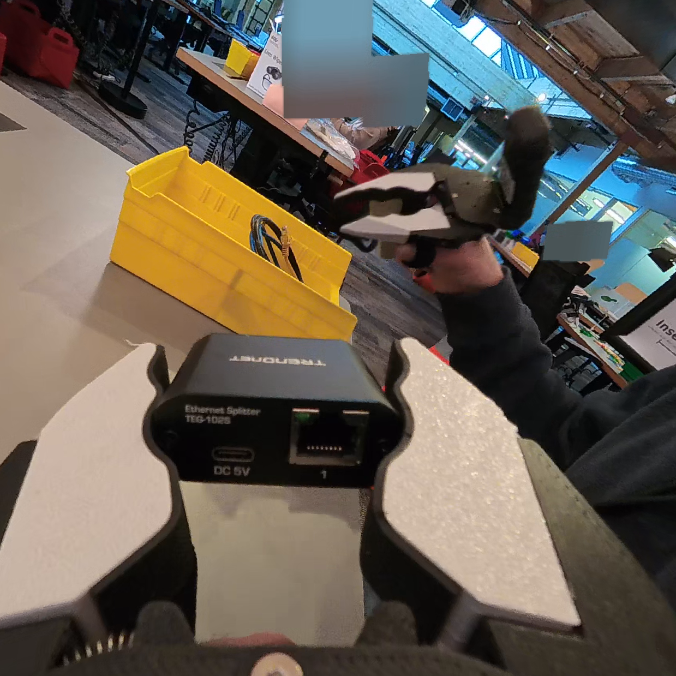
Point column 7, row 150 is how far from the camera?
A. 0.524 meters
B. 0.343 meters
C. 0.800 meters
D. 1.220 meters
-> A
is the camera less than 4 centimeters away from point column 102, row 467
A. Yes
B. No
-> B
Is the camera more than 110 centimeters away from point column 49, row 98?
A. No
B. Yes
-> B
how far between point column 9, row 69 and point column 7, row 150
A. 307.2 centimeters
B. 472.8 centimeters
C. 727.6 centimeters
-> A
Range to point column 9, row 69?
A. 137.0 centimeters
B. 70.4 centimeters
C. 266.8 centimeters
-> C
